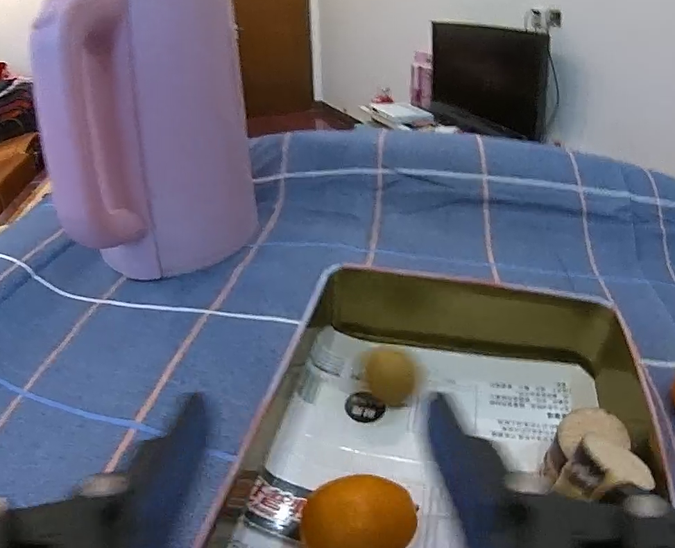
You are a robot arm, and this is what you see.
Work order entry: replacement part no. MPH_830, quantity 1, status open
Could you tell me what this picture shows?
A robot's or hand-held gripper reaches over a metal tin holding an orange fruit, a small yellowish round item and some pale cut pieces, with a pitcher beside it and a television in the background.
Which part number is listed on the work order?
MPH_830
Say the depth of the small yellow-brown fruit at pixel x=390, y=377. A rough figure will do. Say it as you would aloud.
Nineteen centimetres
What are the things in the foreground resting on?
They are on a surface covered with a blue checked cloth.
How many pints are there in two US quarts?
There are four US pints in two US quarts.
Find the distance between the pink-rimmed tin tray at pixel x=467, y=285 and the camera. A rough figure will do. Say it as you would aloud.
Twenty centimetres
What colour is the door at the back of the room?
Brown
